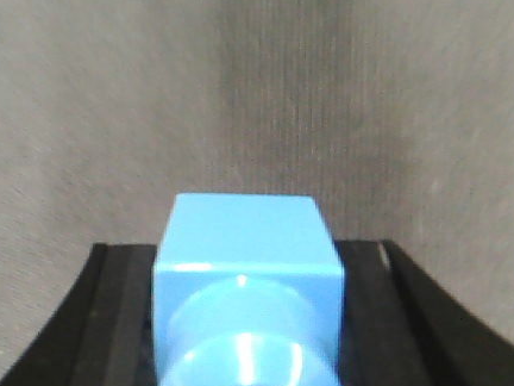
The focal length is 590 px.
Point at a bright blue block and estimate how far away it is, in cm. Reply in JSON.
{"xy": [250, 274], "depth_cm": 8.7}
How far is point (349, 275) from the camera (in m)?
0.099
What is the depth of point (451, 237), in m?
0.214
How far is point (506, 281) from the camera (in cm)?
21.3
